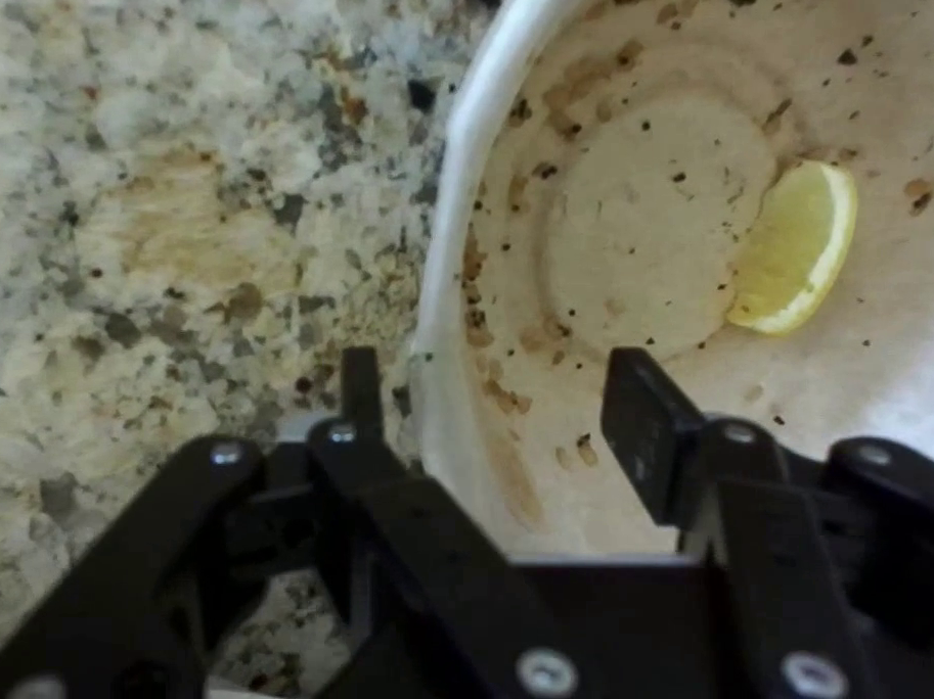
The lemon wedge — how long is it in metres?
0.053 metres
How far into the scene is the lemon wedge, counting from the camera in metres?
0.226 metres
